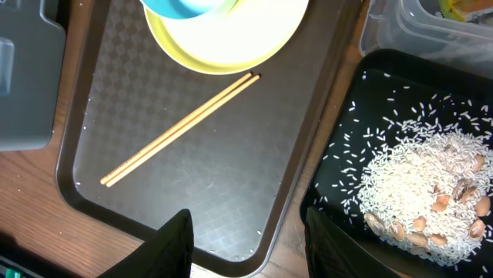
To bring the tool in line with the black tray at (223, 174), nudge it left.
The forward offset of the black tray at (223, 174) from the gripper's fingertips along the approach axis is 7 inches.
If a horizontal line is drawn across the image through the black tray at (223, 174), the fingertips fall below it.
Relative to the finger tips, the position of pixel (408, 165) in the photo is higher.
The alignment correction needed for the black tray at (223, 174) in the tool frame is 1 inch to the left and 4 inches down.
